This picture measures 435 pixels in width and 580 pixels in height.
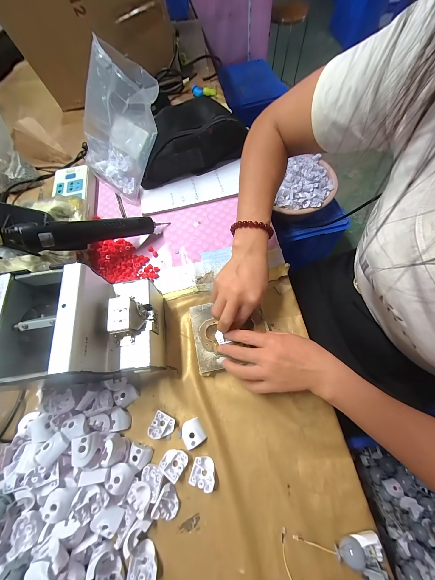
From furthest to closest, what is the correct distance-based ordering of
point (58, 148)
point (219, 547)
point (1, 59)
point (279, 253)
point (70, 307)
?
point (1, 59)
point (58, 148)
point (279, 253)
point (219, 547)
point (70, 307)

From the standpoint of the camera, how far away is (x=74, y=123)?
2.356 feet

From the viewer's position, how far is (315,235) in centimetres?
93.4

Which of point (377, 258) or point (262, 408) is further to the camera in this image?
point (262, 408)

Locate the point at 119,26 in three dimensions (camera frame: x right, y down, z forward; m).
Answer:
(-0.282, -0.757, 0.607)

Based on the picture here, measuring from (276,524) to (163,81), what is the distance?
1.08 meters

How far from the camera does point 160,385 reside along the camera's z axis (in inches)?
12.95

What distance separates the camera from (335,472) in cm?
27.9

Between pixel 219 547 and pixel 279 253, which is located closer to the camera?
pixel 219 547

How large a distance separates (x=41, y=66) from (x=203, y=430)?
105.5 centimetres

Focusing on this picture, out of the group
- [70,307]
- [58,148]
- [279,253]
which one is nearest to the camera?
[70,307]

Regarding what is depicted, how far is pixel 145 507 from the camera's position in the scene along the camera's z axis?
25.9cm

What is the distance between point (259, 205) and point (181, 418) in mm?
327

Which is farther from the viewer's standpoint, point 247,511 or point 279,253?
point 279,253

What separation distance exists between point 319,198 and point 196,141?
558mm

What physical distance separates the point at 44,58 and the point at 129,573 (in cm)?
111.6

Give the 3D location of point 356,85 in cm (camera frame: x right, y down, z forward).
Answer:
(13.5, -19.9, 20.5)

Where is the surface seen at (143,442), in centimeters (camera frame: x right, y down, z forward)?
(-10.6, 21.9, 30.3)

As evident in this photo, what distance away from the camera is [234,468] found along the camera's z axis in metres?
0.29

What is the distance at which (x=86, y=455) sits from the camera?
0.853 feet

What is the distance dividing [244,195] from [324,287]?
26.0 cm

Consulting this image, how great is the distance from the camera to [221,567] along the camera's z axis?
0.817 feet

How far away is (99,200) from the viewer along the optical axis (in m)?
0.52
